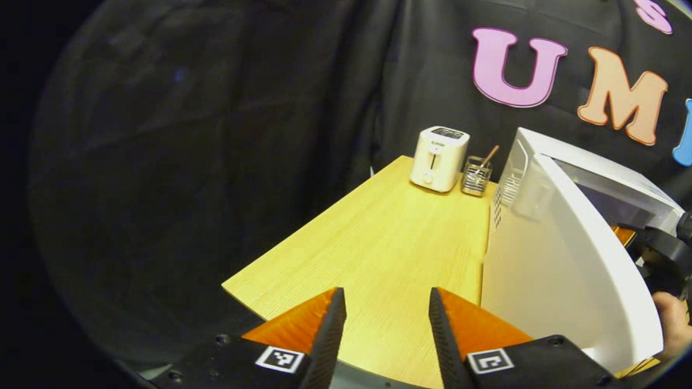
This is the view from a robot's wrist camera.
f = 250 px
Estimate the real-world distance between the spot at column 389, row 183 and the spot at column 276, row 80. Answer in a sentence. The direct distance between the spot at column 389, row 183 and the spot at column 276, row 80 works out to 40.5cm.
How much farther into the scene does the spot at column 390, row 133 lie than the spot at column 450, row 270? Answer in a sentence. The range offset of the spot at column 390, row 133 beyond the spot at column 450, row 270 is 47.4cm.
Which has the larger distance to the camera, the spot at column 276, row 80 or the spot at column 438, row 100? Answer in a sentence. In this photo, of the spot at column 276, row 80 and the spot at column 438, row 100, the more distant one is the spot at column 438, row 100.
